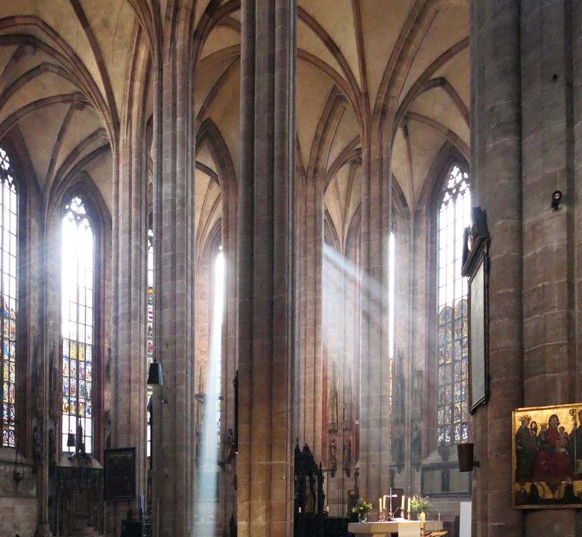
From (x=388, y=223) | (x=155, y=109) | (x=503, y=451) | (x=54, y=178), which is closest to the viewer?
(x=503, y=451)

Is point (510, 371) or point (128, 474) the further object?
point (128, 474)

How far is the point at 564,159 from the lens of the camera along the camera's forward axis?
9361 millimetres

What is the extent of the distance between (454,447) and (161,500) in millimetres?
14393

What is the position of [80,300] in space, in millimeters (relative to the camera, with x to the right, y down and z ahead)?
(-8036, 1211, 34486)

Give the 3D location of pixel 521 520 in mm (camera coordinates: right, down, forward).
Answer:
(2294, 2504, 9199)

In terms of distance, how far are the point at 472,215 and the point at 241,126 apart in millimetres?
7926

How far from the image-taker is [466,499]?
98.1 feet

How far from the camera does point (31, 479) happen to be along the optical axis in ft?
99.7

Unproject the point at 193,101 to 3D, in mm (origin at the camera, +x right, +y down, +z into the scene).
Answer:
(-2406, -4119, 22326)

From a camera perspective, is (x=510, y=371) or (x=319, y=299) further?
(x=319, y=299)

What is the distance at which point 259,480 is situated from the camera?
1576 centimetres

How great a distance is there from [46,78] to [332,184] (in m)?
12.4

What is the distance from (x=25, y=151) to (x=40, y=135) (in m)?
0.79

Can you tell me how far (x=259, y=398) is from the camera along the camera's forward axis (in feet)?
52.8

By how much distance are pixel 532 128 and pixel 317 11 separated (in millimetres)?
16877

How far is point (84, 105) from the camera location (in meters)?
30.4

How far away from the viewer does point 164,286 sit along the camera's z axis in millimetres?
21364

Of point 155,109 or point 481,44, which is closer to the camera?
point 481,44

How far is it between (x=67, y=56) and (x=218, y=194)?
1171 centimetres

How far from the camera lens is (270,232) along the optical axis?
54.4 feet

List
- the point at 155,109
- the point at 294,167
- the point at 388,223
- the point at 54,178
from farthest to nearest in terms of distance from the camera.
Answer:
the point at 54,178 > the point at 388,223 > the point at 155,109 > the point at 294,167

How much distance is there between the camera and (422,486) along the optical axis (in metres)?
32.2
